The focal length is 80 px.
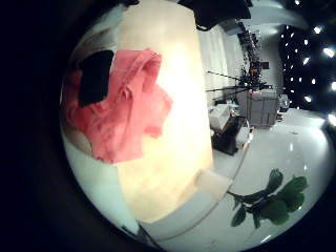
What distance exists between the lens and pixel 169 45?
0.750ft

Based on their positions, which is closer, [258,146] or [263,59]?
[258,146]

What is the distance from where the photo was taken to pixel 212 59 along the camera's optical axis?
169.0cm

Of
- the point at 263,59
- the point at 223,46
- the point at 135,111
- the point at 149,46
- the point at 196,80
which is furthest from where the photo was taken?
the point at 263,59

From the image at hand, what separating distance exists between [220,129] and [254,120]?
1101mm

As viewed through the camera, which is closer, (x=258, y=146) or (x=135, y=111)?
(x=135, y=111)

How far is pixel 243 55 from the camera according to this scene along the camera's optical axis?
3.976 meters

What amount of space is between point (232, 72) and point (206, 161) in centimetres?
306.2

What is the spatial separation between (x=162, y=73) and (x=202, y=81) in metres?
0.204

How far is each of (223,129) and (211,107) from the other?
19.84 inches

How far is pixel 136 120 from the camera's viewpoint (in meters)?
0.155

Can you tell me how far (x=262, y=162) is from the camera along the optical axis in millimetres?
885

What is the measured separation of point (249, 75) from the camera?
326.5 cm

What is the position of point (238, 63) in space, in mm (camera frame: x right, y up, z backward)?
(1810, 2295, -3230)

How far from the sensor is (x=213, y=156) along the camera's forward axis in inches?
49.98

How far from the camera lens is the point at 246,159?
40.88 inches

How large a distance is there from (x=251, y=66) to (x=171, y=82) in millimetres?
5216

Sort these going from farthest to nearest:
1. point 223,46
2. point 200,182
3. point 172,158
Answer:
point 223,46 → point 200,182 → point 172,158

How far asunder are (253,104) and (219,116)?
109.5cm

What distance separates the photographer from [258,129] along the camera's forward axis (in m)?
1.659

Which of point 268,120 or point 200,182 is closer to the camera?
point 200,182

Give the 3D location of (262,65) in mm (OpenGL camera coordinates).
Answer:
(4199, 3147, -4104)

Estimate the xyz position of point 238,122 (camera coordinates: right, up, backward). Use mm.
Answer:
(753, -229, -1487)
